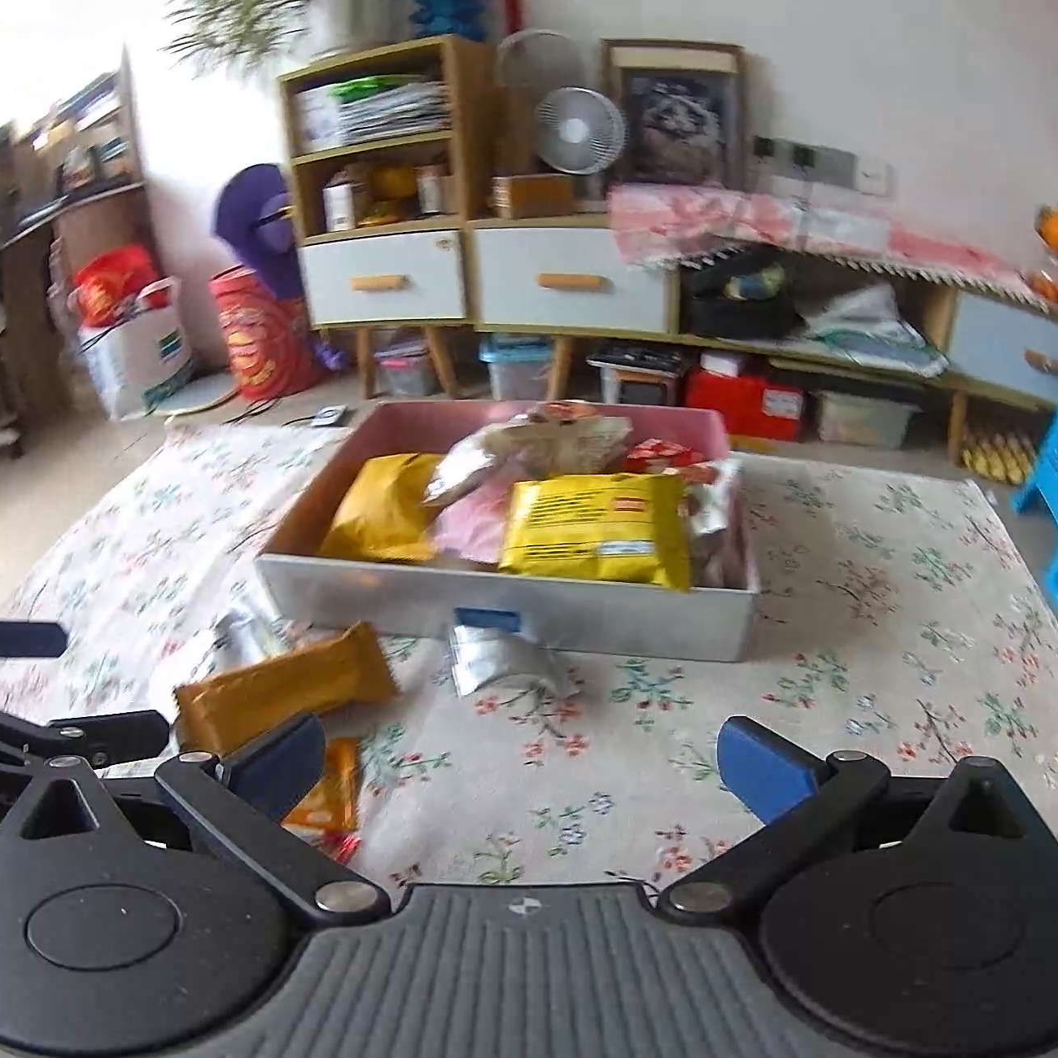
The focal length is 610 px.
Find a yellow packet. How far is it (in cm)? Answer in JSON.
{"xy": [586, 526], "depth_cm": 27.5}
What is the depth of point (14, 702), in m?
0.280
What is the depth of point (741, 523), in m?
0.298
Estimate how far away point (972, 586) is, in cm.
31.9
